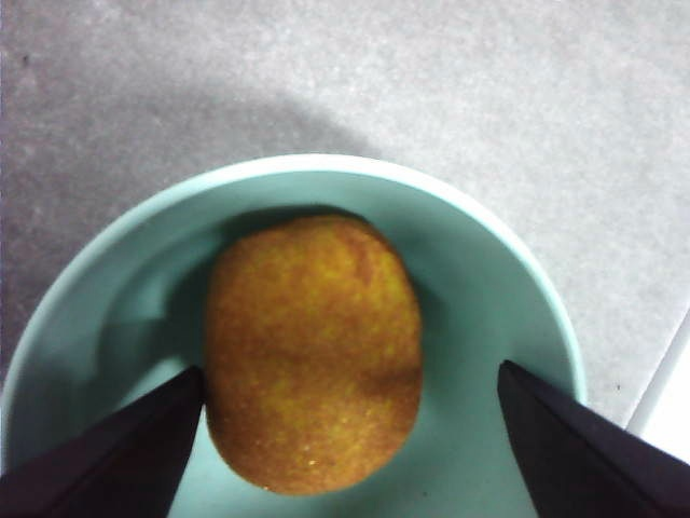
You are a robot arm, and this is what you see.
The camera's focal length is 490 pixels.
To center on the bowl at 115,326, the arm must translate left.
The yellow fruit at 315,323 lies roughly 0.024 metres from the fingertips.
